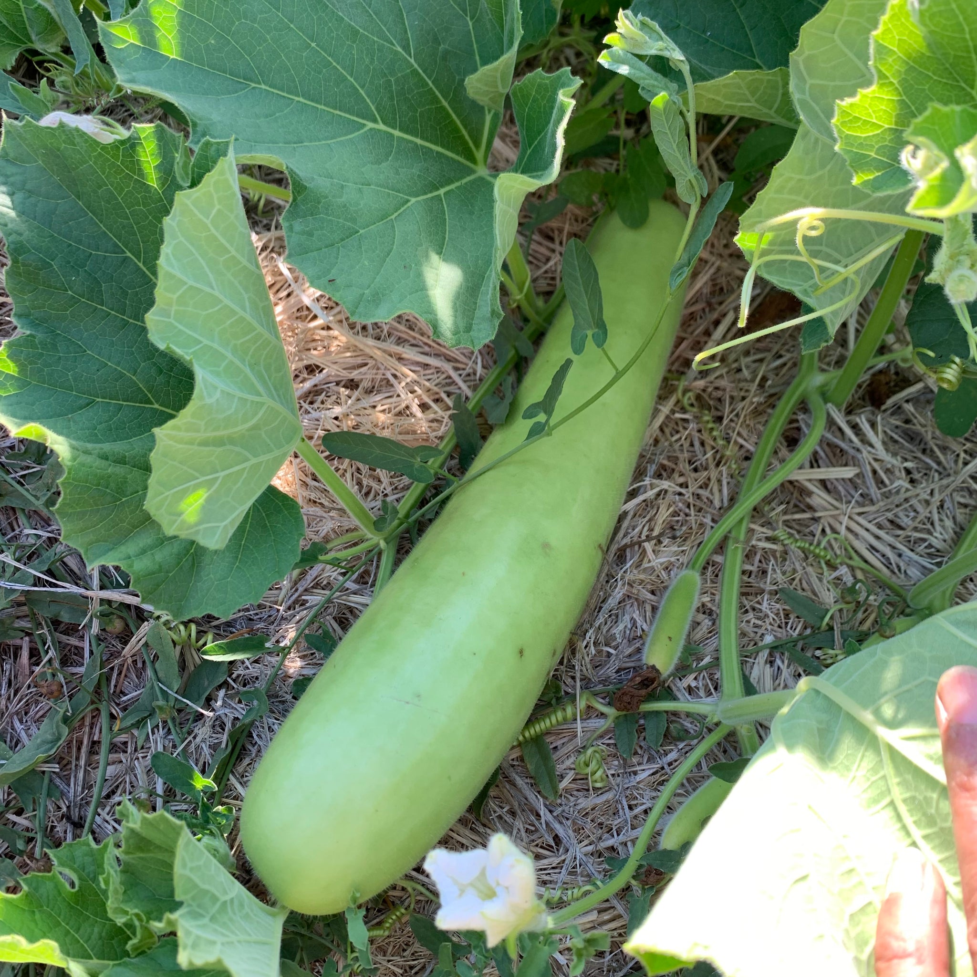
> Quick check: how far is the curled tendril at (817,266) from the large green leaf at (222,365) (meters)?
0.285 m
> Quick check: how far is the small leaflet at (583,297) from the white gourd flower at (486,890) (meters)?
0.309 m
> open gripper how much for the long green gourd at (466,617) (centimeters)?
9.0 cm
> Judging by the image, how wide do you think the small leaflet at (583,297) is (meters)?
0.018 m
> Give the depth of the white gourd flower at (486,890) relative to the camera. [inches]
21.3 in
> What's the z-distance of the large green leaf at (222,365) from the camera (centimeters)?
61.1 cm
